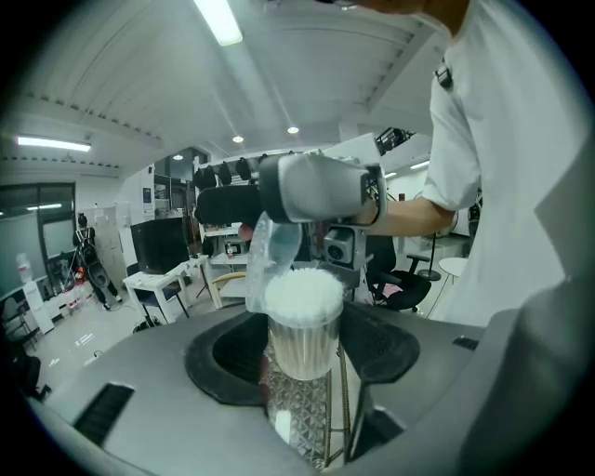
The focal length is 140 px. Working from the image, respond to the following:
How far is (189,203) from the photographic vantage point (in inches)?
64.10

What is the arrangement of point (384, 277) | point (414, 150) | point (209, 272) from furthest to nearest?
point (414, 150) → point (209, 272) → point (384, 277)

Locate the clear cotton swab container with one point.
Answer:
(302, 334)

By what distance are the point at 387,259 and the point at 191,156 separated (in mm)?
7511

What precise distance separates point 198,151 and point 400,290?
26.586 ft

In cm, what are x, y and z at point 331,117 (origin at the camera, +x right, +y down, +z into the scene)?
(51.5, -203.8, 196.5)

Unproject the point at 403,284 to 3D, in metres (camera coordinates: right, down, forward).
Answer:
(0.982, 0.475, 1.146)

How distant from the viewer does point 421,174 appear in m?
3.903

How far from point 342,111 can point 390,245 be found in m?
2.202

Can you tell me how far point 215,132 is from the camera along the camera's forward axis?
1959 millimetres

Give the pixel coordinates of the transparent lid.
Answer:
(271, 245)

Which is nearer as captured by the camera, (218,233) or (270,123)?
(218,233)

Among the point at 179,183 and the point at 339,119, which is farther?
the point at 179,183

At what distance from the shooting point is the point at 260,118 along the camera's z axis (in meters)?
1.878

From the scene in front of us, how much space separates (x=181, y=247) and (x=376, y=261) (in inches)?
77.41

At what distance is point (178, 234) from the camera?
1126 millimetres

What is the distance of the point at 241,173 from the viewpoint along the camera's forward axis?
1382 mm

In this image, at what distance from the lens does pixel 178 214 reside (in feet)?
12.992

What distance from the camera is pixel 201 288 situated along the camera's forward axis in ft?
6.804
